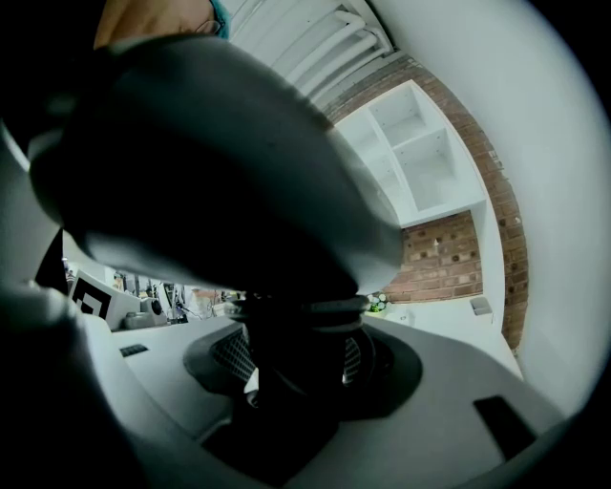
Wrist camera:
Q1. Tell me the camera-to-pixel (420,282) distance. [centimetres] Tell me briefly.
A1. Its depth is about 69.4cm.

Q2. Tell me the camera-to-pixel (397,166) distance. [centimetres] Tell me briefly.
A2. Its depth is about 52.0cm.

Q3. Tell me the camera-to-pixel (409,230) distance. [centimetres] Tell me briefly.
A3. Its depth is about 74.2cm.

